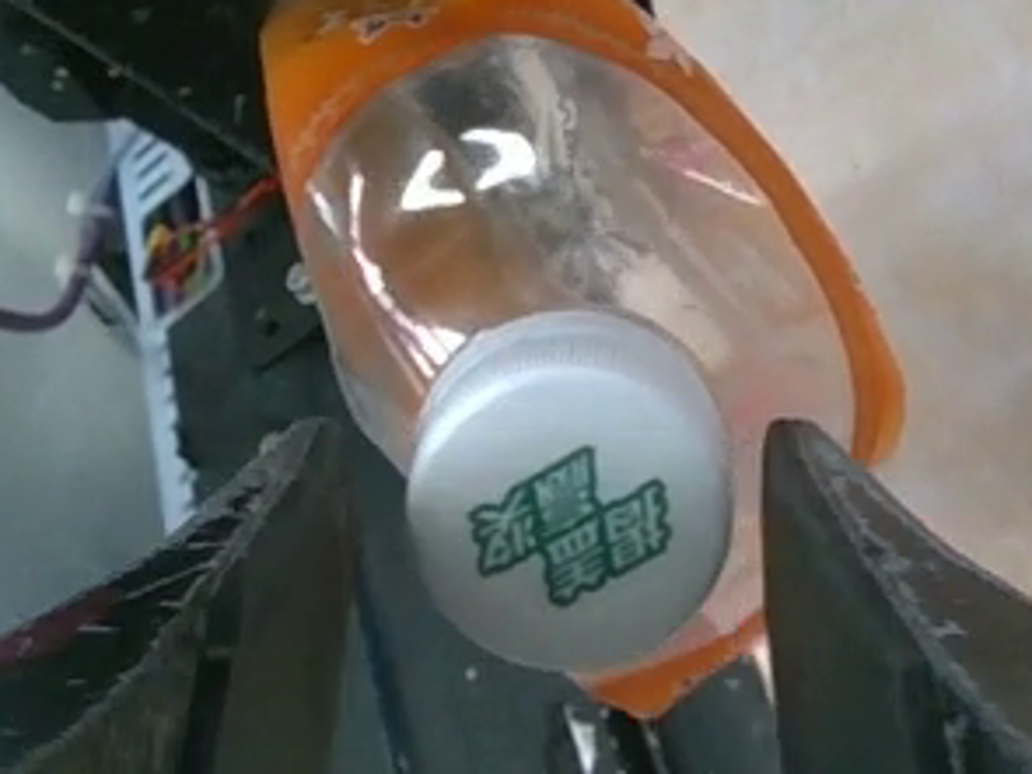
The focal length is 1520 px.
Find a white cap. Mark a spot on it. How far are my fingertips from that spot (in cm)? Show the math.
Where the fingertips would meet: pixel (558, 454), depth ≈ 14.9 cm
White cap: pixel (571, 443), depth ≈ 13.3 cm
Forward = object depth - fingertip depth = 13.3 - 14.9 = -1.6 cm
Right of the fingertips ≈ 0.2 cm
Down from the fingertips ≈ -0.3 cm
Distance = √(forward² + right² + down²) = √((-1.6)² + 0.2² + (-0.3)²) = 1.6 cm
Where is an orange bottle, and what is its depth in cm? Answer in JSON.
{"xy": [481, 267], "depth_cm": 16.4}
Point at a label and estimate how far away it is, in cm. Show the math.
Position in the image: (592, 534)
Edges: (487, 576), (658, 481)
Span in the image = √((658 - 487)² + (576 - 481)²) = 196 px
Actual span ≈ 1.7 cm
Depth = focal length × actual span / span in the image = 1520 × 1.7 / 196 = 13.2 cm
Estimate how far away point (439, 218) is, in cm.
16.8
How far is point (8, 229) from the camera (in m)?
0.616
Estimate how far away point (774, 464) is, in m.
0.147
